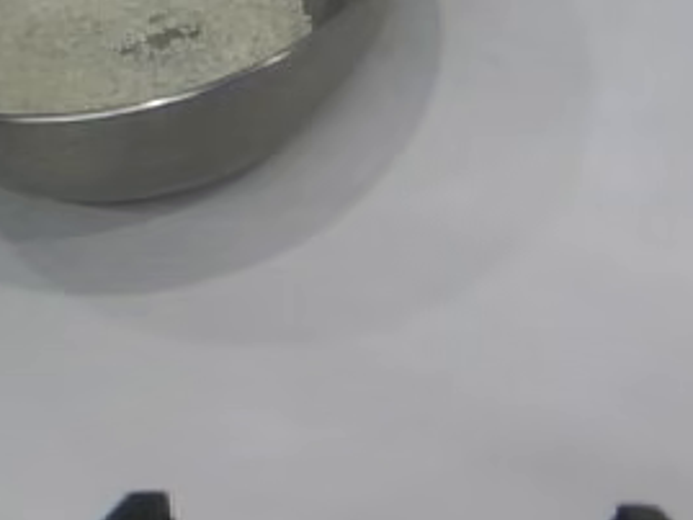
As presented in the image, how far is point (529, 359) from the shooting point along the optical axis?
28.8 cm

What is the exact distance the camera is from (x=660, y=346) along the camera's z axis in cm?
28.8

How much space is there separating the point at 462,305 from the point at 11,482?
104 mm

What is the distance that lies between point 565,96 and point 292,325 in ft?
0.31

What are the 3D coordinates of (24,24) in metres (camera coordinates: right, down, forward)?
(-0.081, -0.060, 0.338)

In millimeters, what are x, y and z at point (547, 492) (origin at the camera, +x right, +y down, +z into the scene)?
(41, 48, 270)

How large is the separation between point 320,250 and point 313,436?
47 millimetres

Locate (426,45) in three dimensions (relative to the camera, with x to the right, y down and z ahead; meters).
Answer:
(0.021, -0.056, 0.340)

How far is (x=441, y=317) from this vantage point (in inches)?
11.60

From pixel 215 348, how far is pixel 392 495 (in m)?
0.05

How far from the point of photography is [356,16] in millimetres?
270

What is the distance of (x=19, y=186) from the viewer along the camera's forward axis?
0.29m

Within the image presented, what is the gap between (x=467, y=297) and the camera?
29.7 cm

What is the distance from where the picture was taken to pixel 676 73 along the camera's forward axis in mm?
331

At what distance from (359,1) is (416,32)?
80 mm

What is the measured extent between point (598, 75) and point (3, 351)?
159 mm

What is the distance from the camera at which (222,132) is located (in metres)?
0.28

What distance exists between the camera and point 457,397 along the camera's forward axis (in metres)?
0.28
